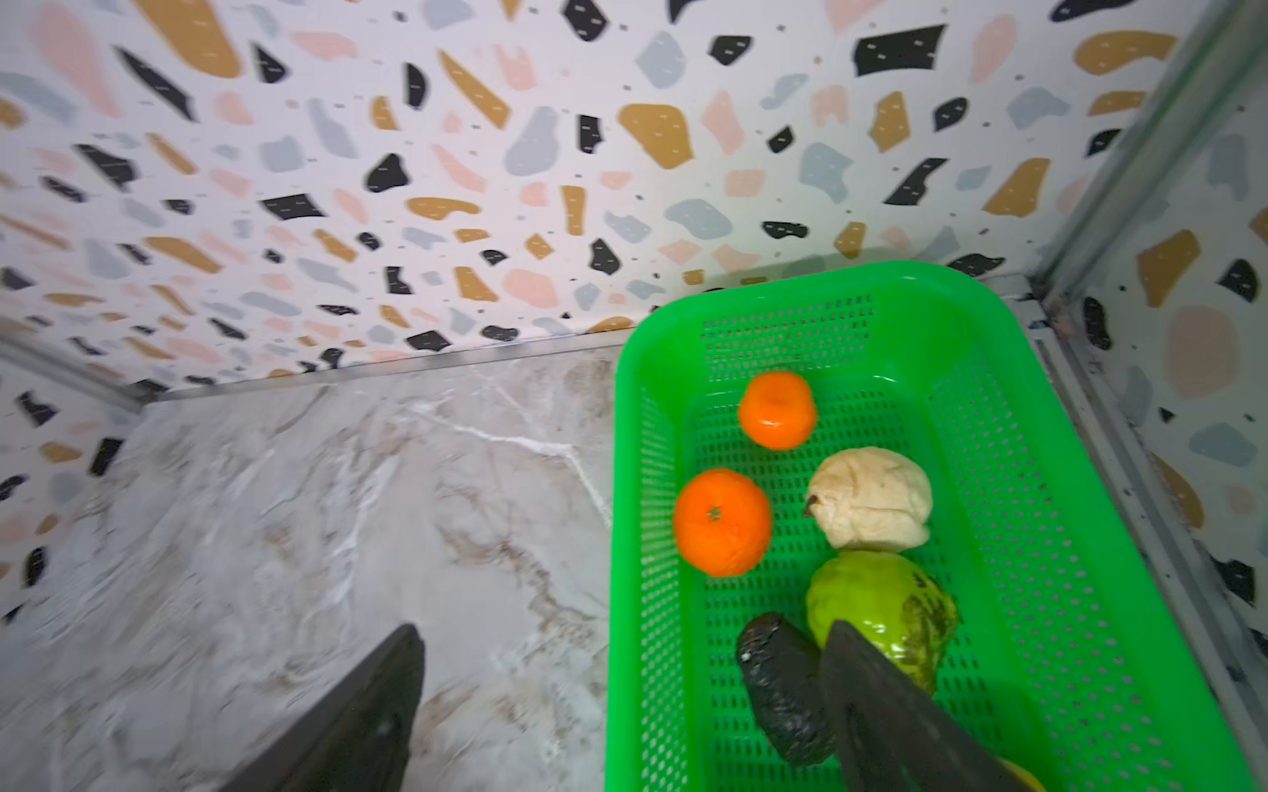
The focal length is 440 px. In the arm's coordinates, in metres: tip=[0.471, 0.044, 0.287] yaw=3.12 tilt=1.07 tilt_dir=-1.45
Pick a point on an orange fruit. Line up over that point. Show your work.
Orange fruit: at (724, 507)
Going straight down, the gripper lands at: (723, 692)
Gap right in the image ≈ 0.017 m
Gap up in the image ≈ 0.102 m
Image right, in the arm's axes = (cos(yaw), sin(yaw)) = (cos(3.12), sin(3.12)) = (-1.000, 0.022)
Image up, in the arm's axes = (-sin(yaw), cos(yaw)) = (-0.022, -1.000)
Move = gap right · image right + gap up · image up = 0.017 · (-1.000, 0.022) + 0.102 · (-0.022, -1.000) = (-0.019, -0.102) m
New position = tip + move = (0.471, 0.044) + (-0.019, -0.102) = (0.452, -0.058) m
Distance to move = √((-0.019)² + (-0.102)²) = 0.104 m
Lined up before the move (within 0.02 m)? 0.104 ≥ 0.02, so no
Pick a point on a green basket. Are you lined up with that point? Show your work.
Green basket: at (1072, 683)
Going straight down, the gripper lands at: (723, 692)
Gap right in the image ≈ 0.188 m
Gap up in the image ≈ 0.003 m
Image right, in the arm's axes = (cos(yaw), sin(yaw)) = (cos(3.12), sin(3.12)) = (-1.000, 0.022)
Image up, in the arm's axes = (-sin(yaw), cos(yaw)) = (-0.022, -1.000)
Move = gap right · image right + gap up · image up = 0.188 · (-1.000, 0.022) + 0.003 · (-0.022, -1.000) = (-0.188, 0.001) m
New position = tip + move = (0.471, 0.044) + (-0.188, 0.001) = (0.283, 0.045) m
Distance to move = √((-0.188)² + 0.001²) = 0.188 m
Lined up (within 0.02 m)? 0.188 ≥ 0.02, so no
